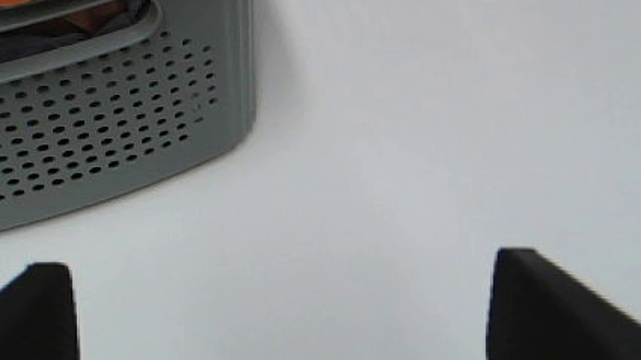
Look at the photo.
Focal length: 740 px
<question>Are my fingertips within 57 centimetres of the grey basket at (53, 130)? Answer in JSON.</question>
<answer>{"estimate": true}</answer>
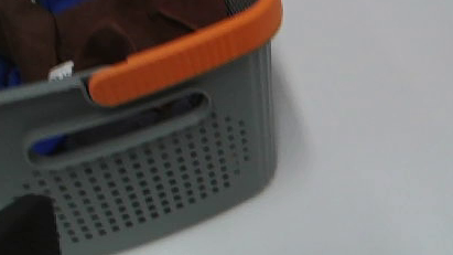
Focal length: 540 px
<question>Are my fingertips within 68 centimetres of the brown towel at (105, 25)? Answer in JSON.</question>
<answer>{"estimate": true}</answer>
